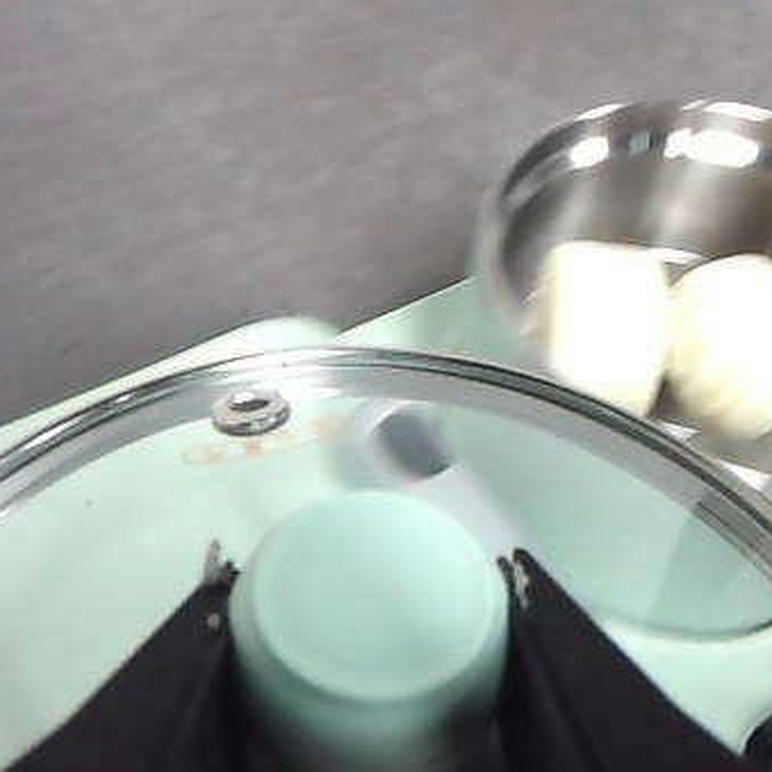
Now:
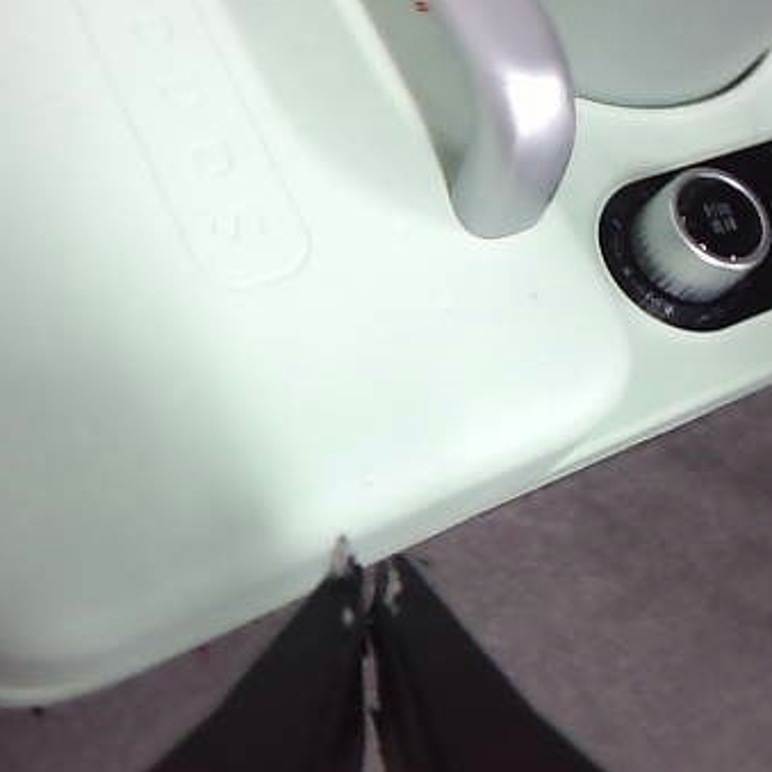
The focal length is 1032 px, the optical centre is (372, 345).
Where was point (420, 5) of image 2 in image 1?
hidden
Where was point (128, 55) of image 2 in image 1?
hidden
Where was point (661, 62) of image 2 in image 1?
[760, 597]
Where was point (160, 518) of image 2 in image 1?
out of view
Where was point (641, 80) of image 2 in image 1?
[745, 610]
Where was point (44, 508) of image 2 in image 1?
out of view
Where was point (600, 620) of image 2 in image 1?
out of view
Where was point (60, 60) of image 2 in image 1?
out of view
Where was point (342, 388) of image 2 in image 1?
out of view
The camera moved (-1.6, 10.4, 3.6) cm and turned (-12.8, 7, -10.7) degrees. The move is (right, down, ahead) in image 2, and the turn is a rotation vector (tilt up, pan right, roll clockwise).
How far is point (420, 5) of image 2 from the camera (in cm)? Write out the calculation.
Same point in image 1: hidden, so can't triangulate
Depth by eye ≈ 24.3 cm
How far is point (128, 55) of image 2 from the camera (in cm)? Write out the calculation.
Same point in image 1: hidden, so can't triangulate
Depth by eye ≈ 23.6 cm
